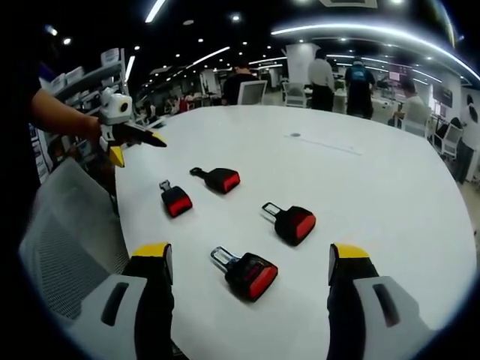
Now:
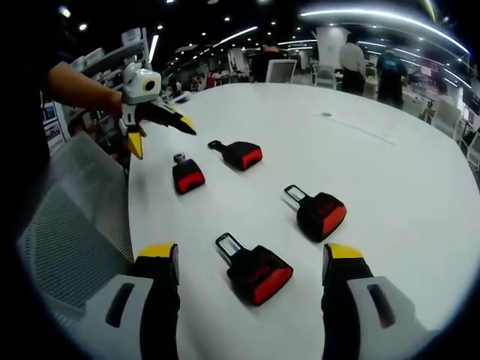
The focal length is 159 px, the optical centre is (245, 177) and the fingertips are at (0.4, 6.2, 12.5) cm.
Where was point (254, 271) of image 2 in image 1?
[247, 272]
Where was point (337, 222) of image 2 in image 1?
[308, 228]
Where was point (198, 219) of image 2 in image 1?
[191, 238]
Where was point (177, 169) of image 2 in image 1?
[165, 195]
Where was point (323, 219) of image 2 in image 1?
[296, 226]
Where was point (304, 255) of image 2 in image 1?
[285, 256]
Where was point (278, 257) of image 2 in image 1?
[264, 259]
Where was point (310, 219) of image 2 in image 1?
[286, 228]
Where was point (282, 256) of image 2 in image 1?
[266, 259]
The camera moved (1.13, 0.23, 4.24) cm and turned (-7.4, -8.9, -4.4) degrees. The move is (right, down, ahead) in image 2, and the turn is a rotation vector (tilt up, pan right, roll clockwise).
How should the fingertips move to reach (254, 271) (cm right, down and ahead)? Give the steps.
Same point in image 1: (247, 272)
Lens distortion: too large to triangulate
Estimated depth ≈ 12.2 cm
Right of the camera ≈ 0.8 cm
Down from the camera ≈ 8.2 cm
From the fingertips = (right, down, depth) - fingertips = (0.8, 8.2, 12.2) - (0.4, 6.2, 12.5) = (0.4, 2.0, -0.3) cm
Between the fingers? no
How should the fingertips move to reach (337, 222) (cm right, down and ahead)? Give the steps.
Same point in image 1: (308, 228)
Lens distortion: too large to triangulate
Estimated depth ≈ 15.6 cm
Right of the camera ≈ 10.5 cm
Down from the camera ≈ 5.1 cm
From the fingertips = (right, down, depth) - fingertips = (10.5, 5.1, 15.6) - (0.4, 6.2, 12.5) = (10.1, -1.1, 3.1) cm
Between the fingers? no
